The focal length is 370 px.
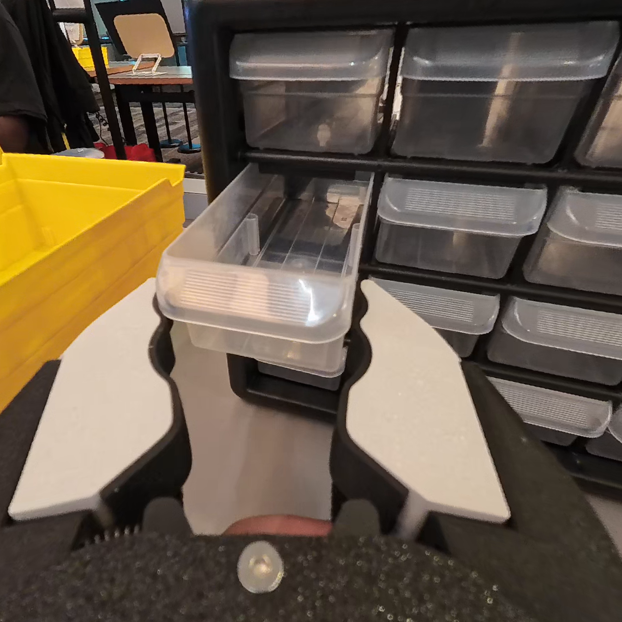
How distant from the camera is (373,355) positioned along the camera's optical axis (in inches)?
3.70

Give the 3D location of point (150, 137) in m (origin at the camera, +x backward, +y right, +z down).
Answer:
(-2.634, -1.209, -1.293)

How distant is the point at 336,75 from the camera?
12.5cm

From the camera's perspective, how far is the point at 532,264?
0.161 meters

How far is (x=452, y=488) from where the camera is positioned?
0.066m

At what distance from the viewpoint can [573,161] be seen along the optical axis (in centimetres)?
13.9

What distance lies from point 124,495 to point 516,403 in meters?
0.186

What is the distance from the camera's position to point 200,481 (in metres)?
0.201

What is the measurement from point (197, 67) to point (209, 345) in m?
0.101

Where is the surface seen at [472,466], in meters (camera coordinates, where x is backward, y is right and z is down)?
(-0.070, 0.028, 0.028)

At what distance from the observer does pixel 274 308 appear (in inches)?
3.79

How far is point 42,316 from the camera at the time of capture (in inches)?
7.73

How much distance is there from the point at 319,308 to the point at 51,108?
1.348 meters

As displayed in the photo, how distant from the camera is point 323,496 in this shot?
20.2 cm

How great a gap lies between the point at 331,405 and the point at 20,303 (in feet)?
0.597

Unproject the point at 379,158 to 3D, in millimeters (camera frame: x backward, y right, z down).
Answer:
(-149, 25, -59)

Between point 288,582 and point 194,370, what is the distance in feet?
0.769
